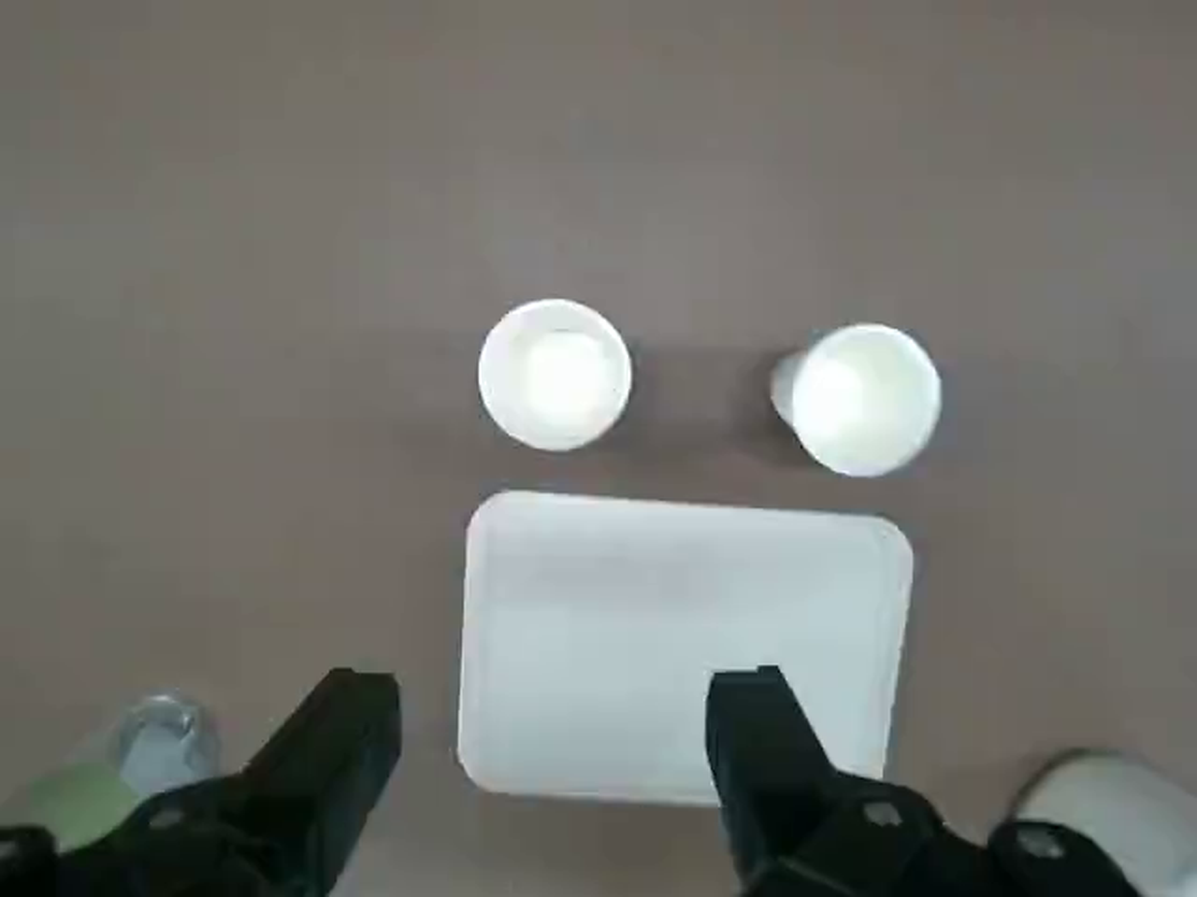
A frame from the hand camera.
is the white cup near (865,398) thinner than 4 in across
Yep.

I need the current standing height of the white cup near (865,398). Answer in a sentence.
It stands 4.1 in high.

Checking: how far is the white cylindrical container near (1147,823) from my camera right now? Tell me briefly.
About 17.6 in from the camera.

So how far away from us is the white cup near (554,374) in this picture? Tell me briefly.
17.3 in.

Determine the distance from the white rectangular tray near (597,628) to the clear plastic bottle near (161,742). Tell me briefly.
Somewhere around 12.0 in.

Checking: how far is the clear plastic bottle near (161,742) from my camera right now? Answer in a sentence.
The depth is 19.1 in.

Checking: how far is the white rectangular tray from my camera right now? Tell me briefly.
19.8 in or so.

